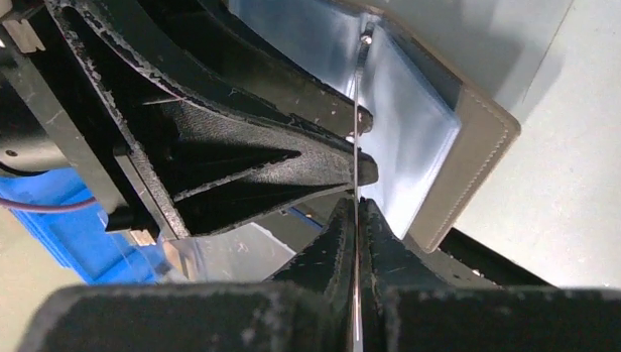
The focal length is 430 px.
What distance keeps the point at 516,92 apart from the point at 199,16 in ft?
0.41

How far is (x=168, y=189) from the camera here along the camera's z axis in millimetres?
160

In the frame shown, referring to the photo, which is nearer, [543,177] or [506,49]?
[506,49]

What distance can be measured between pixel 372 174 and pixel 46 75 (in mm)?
115

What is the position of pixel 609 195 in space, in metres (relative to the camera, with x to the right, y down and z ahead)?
(0.118, 0.008, 0.159)

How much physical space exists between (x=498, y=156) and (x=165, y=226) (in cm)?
13.7

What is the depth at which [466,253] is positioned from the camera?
0.24 m

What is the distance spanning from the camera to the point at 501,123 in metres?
0.17

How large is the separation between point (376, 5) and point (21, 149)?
5.75 inches

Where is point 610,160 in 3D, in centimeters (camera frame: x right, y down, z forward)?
(11.3, -0.5, 15.1)

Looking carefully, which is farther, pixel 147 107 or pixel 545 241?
pixel 545 241

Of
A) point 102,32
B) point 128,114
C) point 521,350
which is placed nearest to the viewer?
point 521,350

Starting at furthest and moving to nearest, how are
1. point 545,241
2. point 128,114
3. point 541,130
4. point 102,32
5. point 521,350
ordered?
point 545,241 > point 541,130 > point 128,114 > point 102,32 > point 521,350

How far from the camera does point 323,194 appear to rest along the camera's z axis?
0.593 ft

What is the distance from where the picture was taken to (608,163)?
0.15 meters

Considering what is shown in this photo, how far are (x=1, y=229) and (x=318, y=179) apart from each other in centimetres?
307.8

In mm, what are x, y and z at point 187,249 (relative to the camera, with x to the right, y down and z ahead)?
(-163, 98, 609)

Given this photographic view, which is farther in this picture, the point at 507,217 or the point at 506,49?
the point at 507,217

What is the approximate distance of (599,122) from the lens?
5.71 inches

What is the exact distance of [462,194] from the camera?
0.20 m

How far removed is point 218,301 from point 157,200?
13.6 centimetres

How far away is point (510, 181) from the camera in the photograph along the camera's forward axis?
0.19m

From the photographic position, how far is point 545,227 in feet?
0.62
